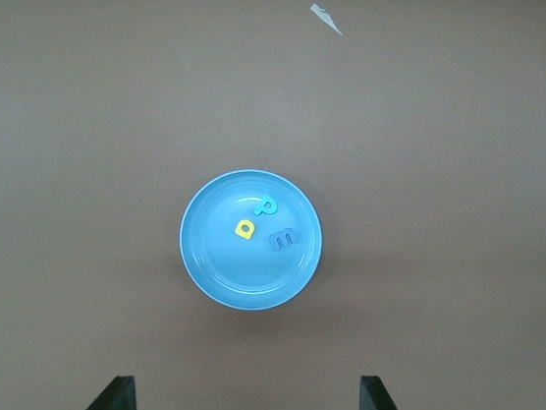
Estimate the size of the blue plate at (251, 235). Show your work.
True size ≈ 19.7 cm
Edge pixels: (180, 239), (321, 239)
Size in the image = 321 − 180 = 141 px
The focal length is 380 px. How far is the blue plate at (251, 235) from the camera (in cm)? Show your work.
Depth = focal length × true size / size in the image = 380 × 19.7 / 141 = 53.1 cm
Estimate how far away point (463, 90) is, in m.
0.517
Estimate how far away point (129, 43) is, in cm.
51.7
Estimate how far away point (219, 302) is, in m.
0.546
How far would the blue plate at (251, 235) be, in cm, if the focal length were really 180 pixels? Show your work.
Depth = focal length × true size / size in the image = 180 × 19.7 / 141 = 25.1 cm
